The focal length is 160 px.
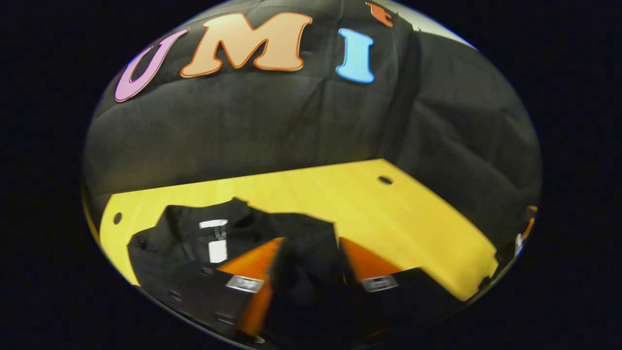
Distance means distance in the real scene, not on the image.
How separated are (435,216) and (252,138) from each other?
22.82 inches

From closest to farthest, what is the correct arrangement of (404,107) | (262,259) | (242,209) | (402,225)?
(262,259) < (242,209) < (402,225) < (404,107)

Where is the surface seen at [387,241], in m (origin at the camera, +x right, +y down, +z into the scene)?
(0.146, 0.140, 0.245)

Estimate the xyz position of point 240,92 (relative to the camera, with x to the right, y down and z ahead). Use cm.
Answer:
(-17.5, -23.9, 29.7)

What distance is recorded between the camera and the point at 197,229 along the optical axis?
20.7 cm

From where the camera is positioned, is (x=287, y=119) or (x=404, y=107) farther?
(x=404, y=107)

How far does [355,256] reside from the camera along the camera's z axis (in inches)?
3.79

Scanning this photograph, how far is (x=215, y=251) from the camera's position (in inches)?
7.30

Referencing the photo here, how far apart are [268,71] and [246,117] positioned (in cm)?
15.2

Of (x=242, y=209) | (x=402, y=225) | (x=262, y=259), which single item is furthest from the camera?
(x=402, y=225)

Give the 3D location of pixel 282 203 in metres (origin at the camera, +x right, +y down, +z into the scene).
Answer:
(-0.063, 0.065, 0.326)

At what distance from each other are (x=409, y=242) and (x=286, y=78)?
0.526 meters

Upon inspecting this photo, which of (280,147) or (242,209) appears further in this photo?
(280,147)

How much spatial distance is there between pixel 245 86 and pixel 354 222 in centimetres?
43.8

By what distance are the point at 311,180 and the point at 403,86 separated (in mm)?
555

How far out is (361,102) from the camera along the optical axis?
17.34 inches

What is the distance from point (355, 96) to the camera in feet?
1.354

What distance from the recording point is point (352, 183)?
426mm

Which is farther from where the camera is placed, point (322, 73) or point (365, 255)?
point (322, 73)

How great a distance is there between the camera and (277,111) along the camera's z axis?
374 mm

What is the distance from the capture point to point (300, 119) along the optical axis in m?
0.422

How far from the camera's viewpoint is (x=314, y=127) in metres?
0.438

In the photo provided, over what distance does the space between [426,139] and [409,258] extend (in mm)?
446
